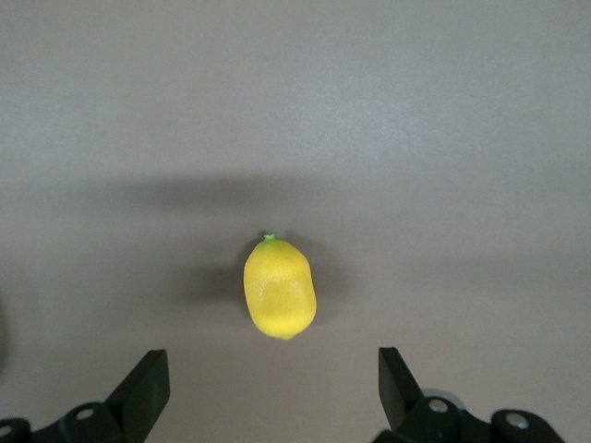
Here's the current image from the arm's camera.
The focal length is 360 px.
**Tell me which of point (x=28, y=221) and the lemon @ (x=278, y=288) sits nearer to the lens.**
the lemon @ (x=278, y=288)

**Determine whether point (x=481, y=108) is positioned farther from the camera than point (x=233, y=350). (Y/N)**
N

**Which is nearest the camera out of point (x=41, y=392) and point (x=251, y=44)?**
point (x=251, y=44)

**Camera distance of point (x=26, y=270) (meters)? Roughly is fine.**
around 0.35m

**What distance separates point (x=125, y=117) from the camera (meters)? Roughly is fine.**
around 0.32m

